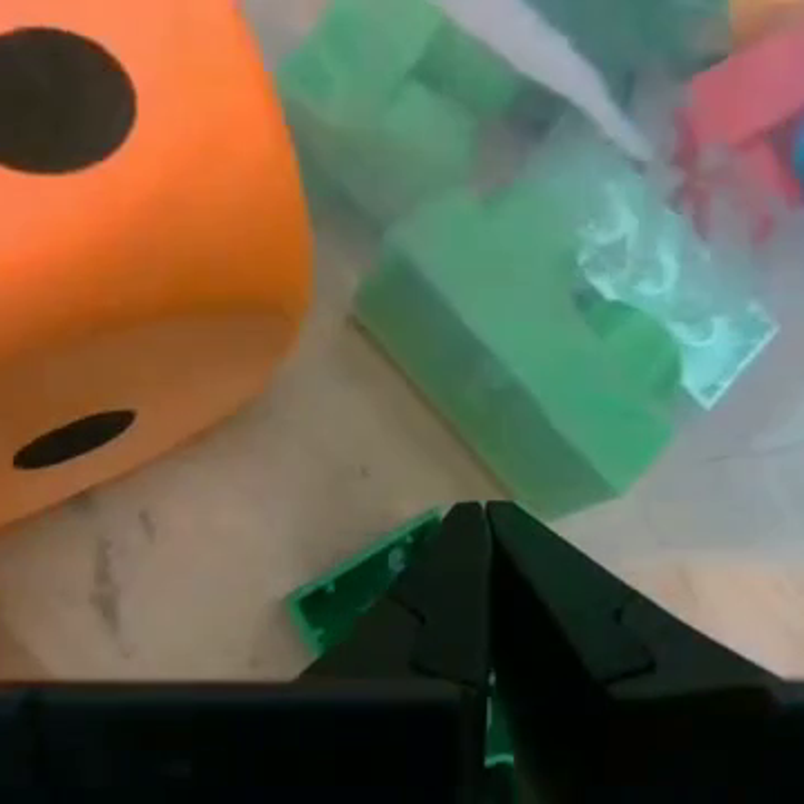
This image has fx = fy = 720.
Would sliding the orange dotted die at x=1, y=260 a little leftward in the image bring it nearer to the green plastic block at x=543, y=365?
no

After mirroring the image left-to-right, would the orange dotted die at x=1, y=260 sit to the right or left of the green plastic block at x=543, y=365?
right

If the camera moved only as far as the orange dotted die at x=1, y=260 is away, would it still fall short of the green plastic block at x=543, y=365?
yes

